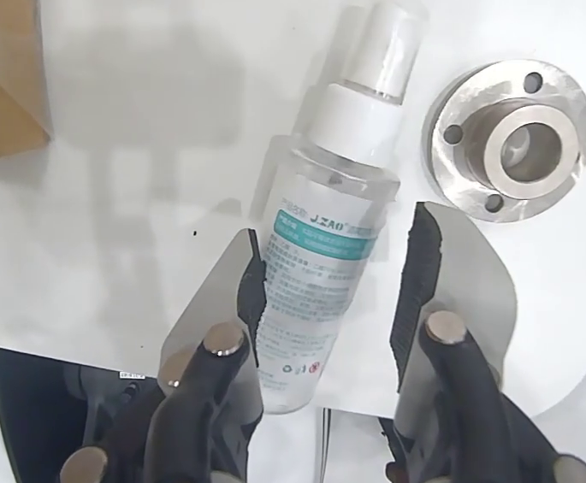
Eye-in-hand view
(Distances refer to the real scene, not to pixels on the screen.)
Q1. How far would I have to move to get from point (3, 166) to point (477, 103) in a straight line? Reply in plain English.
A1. The straight-line distance between point (3, 166) and point (477, 103) is 18.4 cm.

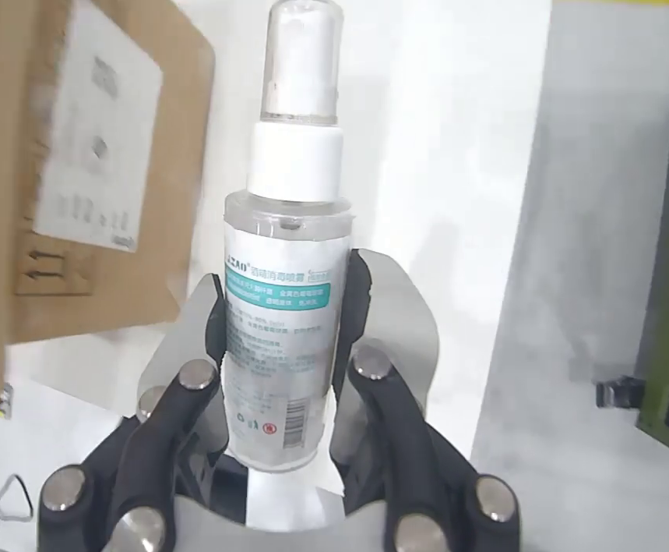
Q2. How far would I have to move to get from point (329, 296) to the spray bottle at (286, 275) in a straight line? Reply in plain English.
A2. The straight-line distance between point (329, 296) and the spray bottle at (286, 275) is 1.5 cm.

